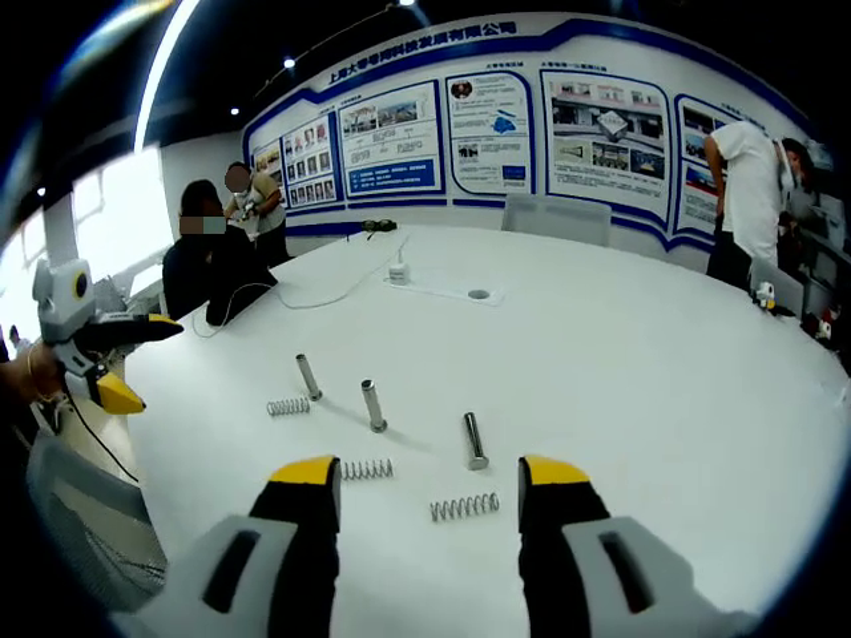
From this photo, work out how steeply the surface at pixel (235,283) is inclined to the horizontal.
about 70°
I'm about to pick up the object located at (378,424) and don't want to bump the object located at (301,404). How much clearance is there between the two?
about 0.081 metres
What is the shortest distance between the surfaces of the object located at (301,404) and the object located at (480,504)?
about 0.173 metres
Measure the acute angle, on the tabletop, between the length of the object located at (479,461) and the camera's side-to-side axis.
about 89°
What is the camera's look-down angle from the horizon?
about 29°
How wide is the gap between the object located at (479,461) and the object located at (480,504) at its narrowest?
about 0.028 metres
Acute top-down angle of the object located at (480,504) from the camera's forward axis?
about 89°
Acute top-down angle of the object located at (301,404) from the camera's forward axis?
about 79°
